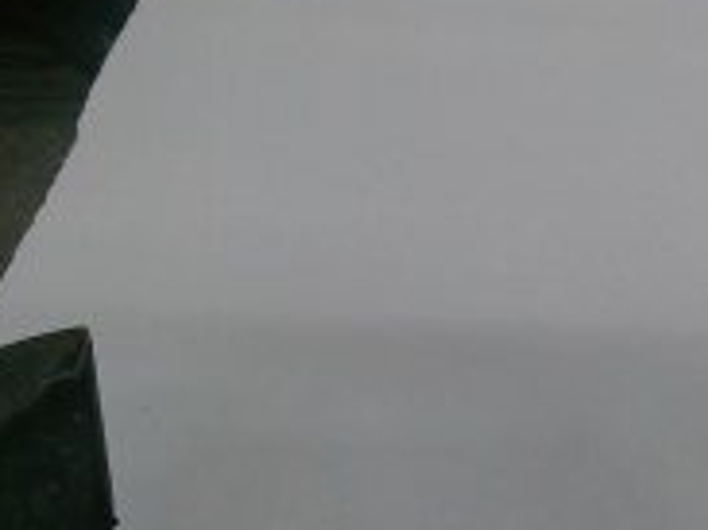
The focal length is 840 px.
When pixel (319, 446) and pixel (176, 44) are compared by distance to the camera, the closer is pixel (319, 446).
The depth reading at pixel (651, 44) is 0.23m.
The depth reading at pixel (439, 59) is 0.22m.
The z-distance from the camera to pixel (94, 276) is 0.17m.
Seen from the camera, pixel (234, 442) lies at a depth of 0.14m.
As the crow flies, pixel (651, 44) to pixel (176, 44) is 0.13m.
